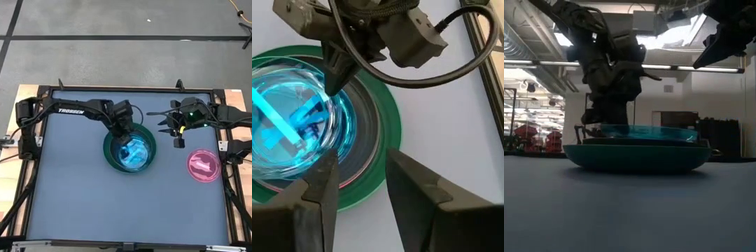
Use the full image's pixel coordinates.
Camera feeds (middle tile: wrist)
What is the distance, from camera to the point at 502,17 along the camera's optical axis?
2.378 meters

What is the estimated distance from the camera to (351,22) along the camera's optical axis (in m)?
0.219

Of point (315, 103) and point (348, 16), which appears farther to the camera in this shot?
point (315, 103)

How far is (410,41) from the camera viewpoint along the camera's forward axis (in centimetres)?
21.6

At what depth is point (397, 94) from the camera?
41.1 cm

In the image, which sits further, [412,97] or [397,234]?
[412,97]

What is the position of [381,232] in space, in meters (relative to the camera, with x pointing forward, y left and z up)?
(0.294, -0.004, -0.135)

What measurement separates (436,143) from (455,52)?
0.238 m

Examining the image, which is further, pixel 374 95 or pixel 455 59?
pixel 455 59

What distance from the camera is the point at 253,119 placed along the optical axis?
0.277 meters

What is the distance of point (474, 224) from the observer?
0.052m

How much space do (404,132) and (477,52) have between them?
27.5 cm

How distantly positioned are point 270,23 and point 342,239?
390 mm

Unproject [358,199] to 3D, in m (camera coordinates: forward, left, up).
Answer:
(0.265, 0.023, -0.086)

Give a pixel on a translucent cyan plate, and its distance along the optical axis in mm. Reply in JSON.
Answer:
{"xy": [274, 122], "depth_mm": 283}

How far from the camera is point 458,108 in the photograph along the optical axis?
44.2cm

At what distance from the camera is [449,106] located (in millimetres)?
437

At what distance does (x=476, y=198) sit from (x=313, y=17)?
181 millimetres
